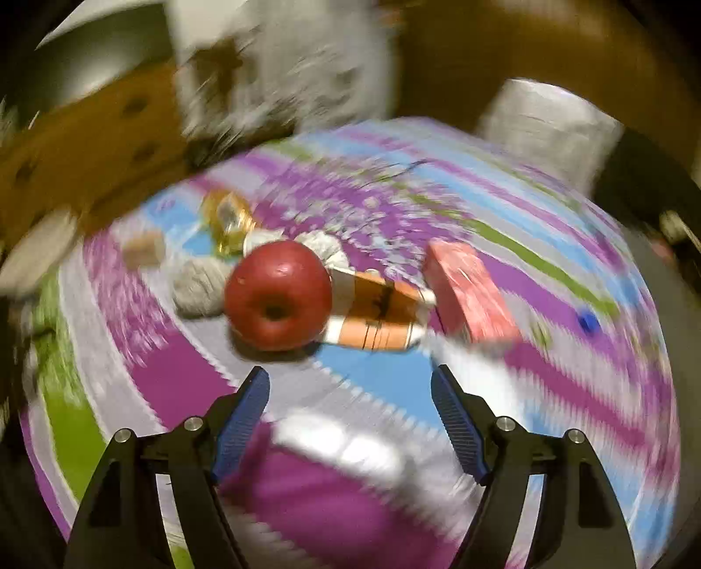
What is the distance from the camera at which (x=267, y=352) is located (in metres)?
0.18

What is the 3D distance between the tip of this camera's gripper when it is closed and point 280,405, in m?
0.06

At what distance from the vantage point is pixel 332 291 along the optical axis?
7.29 inches

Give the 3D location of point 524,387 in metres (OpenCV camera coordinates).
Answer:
(0.143, 0.073, 0.179)

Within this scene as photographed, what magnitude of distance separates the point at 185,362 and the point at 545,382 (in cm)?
29.1

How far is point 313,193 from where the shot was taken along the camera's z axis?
34.0 centimetres

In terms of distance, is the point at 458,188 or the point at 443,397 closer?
the point at 443,397

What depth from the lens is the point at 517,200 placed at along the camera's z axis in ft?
1.44

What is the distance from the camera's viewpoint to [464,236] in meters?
0.32

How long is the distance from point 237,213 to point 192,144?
89.0 centimetres

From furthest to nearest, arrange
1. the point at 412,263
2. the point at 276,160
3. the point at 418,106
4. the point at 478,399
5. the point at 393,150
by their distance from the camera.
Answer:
the point at 418,106 → the point at 393,150 → the point at 276,160 → the point at 412,263 → the point at 478,399

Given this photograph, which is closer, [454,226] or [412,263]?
[412,263]

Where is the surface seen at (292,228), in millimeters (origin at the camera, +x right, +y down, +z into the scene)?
(-62, -77, 284)

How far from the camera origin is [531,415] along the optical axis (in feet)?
0.53

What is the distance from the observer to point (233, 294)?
0.16 metres

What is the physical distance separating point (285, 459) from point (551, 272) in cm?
37.8

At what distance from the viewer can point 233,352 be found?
0.18m

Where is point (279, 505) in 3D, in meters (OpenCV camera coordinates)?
(-0.038, 0.112, 0.110)

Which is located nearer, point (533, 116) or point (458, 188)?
point (458, 188)

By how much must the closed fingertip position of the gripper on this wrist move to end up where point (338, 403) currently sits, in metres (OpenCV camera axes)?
(-0.008, 0.030, 0.033)

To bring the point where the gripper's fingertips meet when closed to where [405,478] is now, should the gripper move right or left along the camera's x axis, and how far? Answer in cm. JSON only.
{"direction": "right", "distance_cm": 3.1}

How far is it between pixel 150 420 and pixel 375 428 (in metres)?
0.15

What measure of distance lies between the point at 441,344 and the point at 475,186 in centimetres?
39.1

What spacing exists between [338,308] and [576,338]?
0.27m

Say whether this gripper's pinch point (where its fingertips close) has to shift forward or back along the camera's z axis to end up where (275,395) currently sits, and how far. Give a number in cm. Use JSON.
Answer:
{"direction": "forward", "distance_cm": 3.0}

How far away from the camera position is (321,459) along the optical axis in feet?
0.44

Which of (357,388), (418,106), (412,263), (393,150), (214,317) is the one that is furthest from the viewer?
(418,106)
